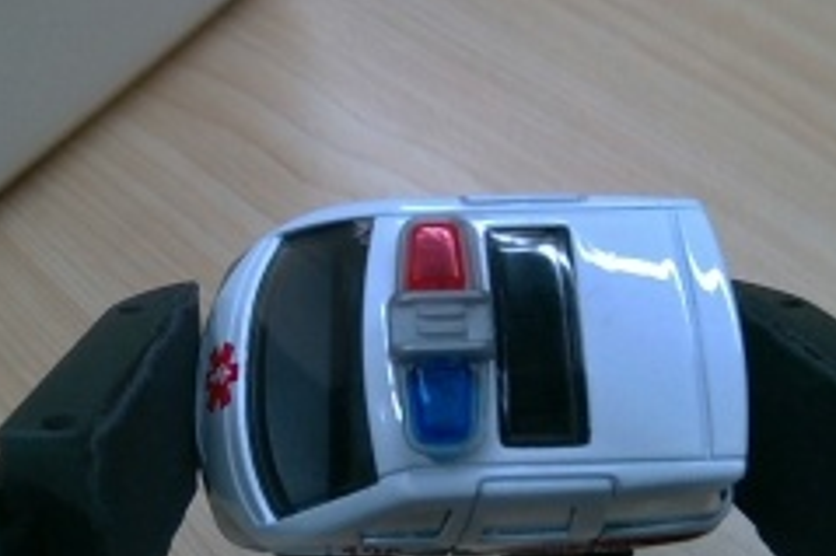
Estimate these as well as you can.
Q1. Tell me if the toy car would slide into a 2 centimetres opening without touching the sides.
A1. no

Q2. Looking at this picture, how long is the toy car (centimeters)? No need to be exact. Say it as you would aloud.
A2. six centimetres

